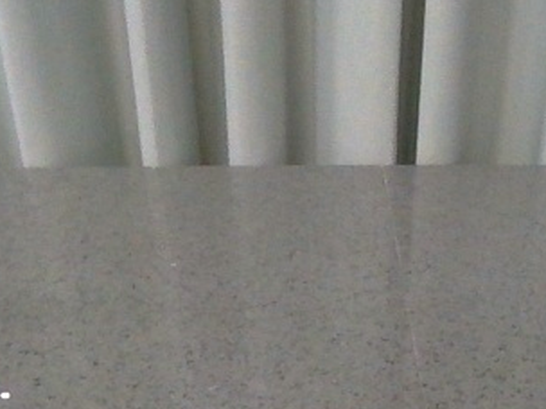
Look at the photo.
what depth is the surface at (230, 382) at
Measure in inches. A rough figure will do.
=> 15 inches, roughly.
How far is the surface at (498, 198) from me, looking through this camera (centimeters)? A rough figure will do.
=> About 58 centimeters.
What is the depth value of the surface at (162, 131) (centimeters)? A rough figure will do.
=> Roughly 70 centimeters from the viewpoint.
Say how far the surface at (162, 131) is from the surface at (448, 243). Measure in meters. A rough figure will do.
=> Just about 0.31 meters.
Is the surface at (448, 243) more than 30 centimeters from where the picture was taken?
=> Yes.
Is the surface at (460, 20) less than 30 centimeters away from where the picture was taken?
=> No.
